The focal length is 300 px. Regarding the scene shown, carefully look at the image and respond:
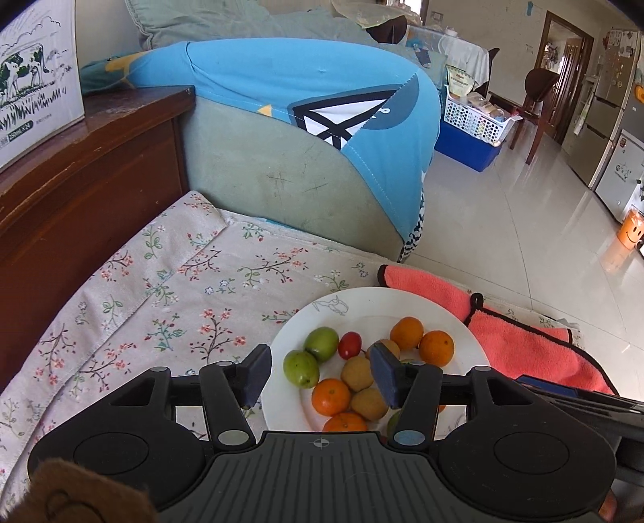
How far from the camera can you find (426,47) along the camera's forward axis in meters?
1.61

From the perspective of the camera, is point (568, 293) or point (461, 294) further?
point (568, 293)

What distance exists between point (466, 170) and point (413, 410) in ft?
5.65

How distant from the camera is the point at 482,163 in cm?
144.0

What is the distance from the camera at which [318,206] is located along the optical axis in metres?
0.37

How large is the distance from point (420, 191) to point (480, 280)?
0.67m

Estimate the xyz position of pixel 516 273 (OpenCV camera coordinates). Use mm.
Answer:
(683, -15, 901)

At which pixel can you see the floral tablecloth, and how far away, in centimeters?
(169, 305), 28.7 centimeters

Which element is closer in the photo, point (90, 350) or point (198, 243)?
point (90, 350)

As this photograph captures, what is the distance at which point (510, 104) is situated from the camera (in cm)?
149.3

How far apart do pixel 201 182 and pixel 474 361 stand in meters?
0.41

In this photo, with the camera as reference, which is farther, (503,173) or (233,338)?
(503,173)

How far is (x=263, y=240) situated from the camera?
1.218 ft

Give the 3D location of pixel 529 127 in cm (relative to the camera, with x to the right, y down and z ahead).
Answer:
(190.0, -138.4, 201.6)

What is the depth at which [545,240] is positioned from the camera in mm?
1099

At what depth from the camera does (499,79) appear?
2.71m

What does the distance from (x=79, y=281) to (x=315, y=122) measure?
305mm

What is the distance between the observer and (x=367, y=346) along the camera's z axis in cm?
27.2
